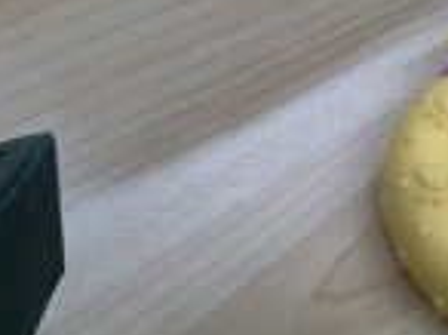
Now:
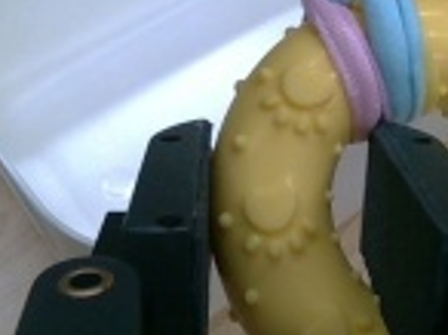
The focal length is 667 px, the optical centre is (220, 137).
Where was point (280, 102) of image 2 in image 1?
moved
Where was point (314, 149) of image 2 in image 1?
moved
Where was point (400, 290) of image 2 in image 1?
on the gripper
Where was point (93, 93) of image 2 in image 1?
out of view
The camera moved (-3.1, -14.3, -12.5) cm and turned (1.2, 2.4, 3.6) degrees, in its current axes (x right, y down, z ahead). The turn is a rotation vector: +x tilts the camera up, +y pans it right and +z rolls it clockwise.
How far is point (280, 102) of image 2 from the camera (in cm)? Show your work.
Match in image 1: it moved, so can't triangulate
Depth ≈ 8.4 cm
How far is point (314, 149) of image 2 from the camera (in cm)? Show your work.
Match in image 1: it moved, so can't triangulate
Depth ≈ 8.4 cm
